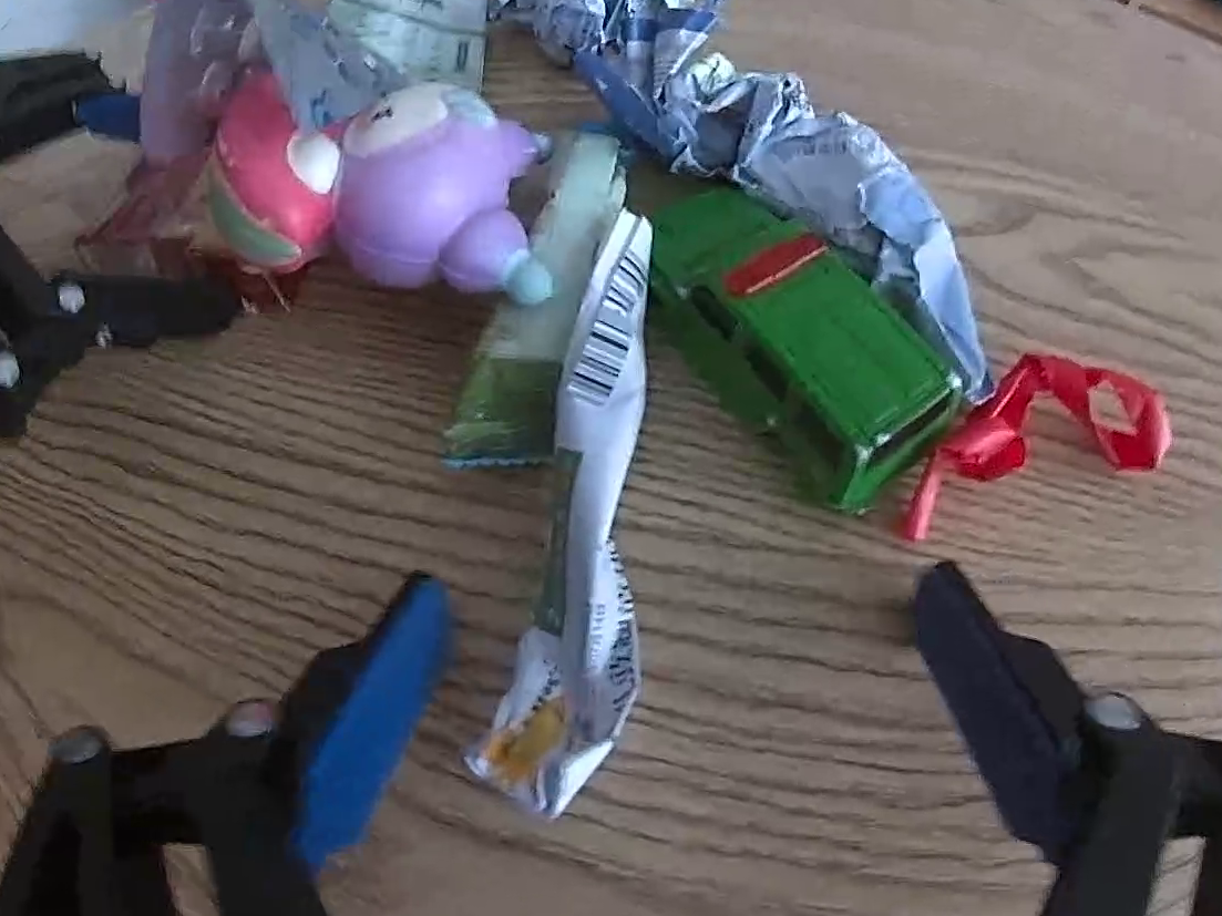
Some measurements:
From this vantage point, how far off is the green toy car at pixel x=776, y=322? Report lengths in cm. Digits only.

12.5

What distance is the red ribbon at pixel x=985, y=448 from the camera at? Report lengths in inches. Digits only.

5.0

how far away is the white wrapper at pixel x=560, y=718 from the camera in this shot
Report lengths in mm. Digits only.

109

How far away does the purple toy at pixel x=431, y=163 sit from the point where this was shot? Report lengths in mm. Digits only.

121

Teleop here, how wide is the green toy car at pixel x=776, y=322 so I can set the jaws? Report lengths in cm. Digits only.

3.8

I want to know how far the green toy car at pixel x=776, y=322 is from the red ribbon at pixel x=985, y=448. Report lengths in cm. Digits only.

5.0

